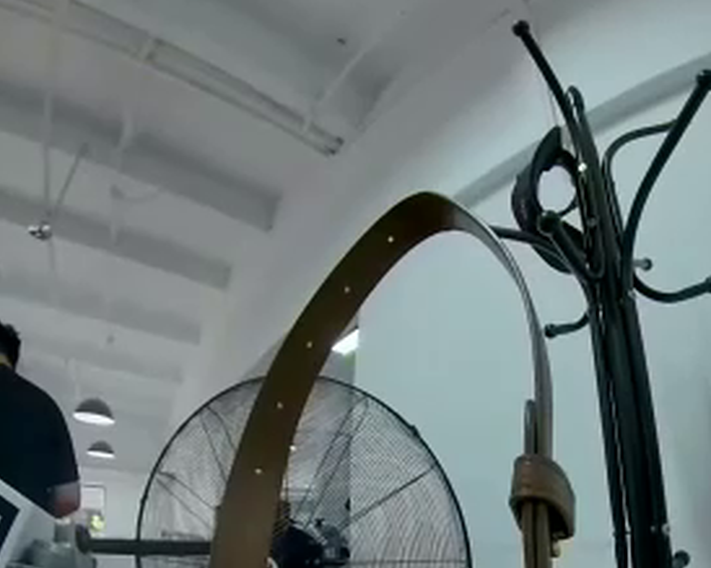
viewer distance to the spot at (509, 431) (m):
0.8
the spot at (237, 138) depth (m):
3.1
the spot at (509, 431) → the spot at (439, 286) length (m):
0.6
sensor-to-spot at (478, 460) distance (m):
0.9
estimated 3D distance, the spot at (294, 294) to the spot at (237, 138) (m):
1.4
distance camera to the spot at (240, 366) (m):
3.1
sensor-to-spot at (439, 286) distance (m):
1.3
the spot at (294, 294) range from camera (m):
2.5
